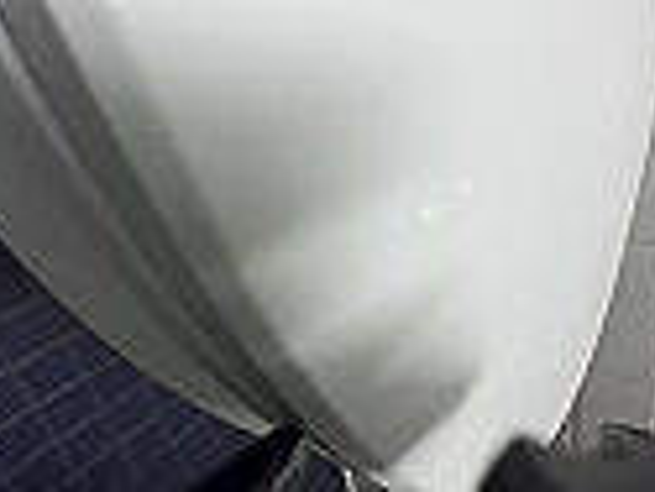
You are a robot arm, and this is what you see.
1. Looking at this photo, what's the depth of pixel [149, 410]? Roughly is fine.
59 centimetres
2. Estimate how far pixel [133, 389] lies from pixel [102, 363] in the physical scene. Roughly is fine.
5 centimetres
3. Which sits closer to the camera, pixel [23, 395] or pixel [652, 211], in this frame?
Pixel [652, 211]
4. dist pixel [13, 384] to pixel [49, 410]? Roughly is fine.
5 centimetres
5. Please tell me the depth of pixel [49, 410] as seen from the camera. Roughly is fine.
51 centimetres
6. In three-dimensional space, how far apart are pixel [149, 410] and pixel [652, 211]? Roughly is fine.
58 centimetres
